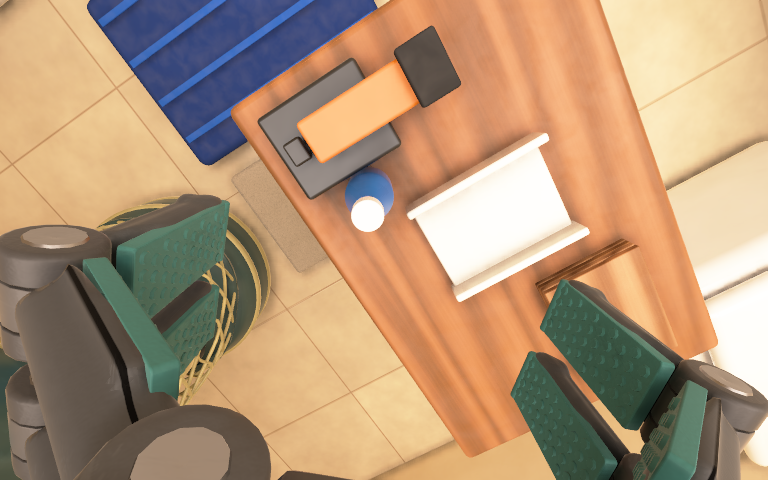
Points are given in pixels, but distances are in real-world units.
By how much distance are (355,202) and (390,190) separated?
65 mm

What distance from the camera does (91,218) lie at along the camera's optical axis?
1.241 metres

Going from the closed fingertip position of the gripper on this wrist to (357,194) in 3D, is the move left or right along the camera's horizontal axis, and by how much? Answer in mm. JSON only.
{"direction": "left", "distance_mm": 25}

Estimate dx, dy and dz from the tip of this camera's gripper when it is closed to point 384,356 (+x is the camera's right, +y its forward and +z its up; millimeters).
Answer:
(2, 1312, -440)

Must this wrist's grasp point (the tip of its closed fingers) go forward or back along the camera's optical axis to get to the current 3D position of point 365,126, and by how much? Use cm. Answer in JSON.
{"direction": "forward", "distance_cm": 21.4}

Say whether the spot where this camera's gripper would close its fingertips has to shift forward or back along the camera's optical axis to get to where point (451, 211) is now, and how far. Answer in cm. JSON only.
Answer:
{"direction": "forward", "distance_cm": 29.9}

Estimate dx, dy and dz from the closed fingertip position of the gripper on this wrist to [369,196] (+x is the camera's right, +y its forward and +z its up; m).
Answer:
(-0.013, 0.186, 0.061)

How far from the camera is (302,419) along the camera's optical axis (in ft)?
5.010

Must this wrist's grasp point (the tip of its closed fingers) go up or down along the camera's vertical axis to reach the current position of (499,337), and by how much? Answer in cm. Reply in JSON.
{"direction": "down", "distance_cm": 10.9}

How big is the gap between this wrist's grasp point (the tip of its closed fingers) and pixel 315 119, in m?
0.259

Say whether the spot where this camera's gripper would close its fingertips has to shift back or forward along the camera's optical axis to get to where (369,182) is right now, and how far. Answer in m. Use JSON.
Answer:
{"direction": "forward", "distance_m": 0.224}

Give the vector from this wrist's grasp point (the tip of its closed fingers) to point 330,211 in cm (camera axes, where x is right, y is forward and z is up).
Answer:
(-6.4, 30.6, 5.8)

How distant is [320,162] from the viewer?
1.153ft

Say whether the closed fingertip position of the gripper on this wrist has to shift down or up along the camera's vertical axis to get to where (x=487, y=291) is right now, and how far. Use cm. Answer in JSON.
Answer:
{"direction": "down", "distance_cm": 4.4}

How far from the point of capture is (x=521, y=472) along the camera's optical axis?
1.312 m

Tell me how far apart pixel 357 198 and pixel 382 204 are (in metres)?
0.024

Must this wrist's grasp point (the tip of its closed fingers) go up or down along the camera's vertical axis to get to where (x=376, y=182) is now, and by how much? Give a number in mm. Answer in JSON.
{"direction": "up", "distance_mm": 80}

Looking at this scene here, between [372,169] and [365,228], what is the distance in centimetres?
11.1

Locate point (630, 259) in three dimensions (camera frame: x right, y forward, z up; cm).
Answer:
(29.1, 42.6, -2.3)

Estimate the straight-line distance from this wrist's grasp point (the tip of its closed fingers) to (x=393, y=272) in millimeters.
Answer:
333
